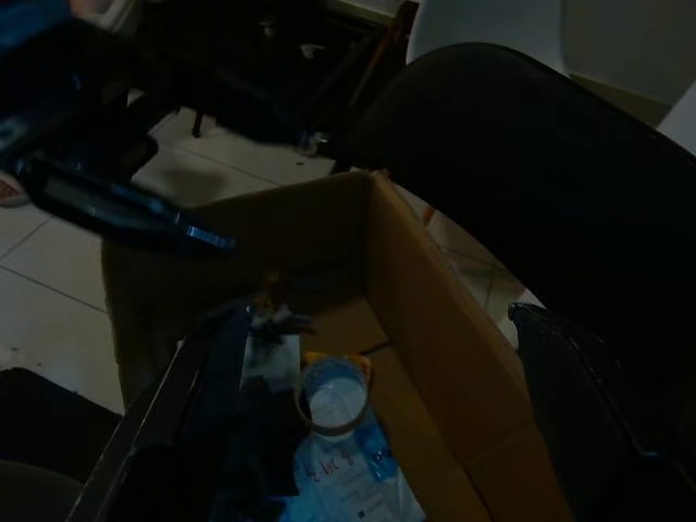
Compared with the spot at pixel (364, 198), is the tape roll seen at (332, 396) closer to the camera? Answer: yes
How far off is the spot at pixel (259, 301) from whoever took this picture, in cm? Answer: The depth is 53.6 centimetres.
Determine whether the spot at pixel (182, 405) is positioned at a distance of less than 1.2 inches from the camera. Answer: no
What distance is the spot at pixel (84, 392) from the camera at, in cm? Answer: Close to 84.6 centimetres.
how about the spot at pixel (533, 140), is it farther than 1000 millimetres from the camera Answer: no
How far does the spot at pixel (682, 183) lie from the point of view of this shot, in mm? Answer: Somewhere near 362 millimetres.
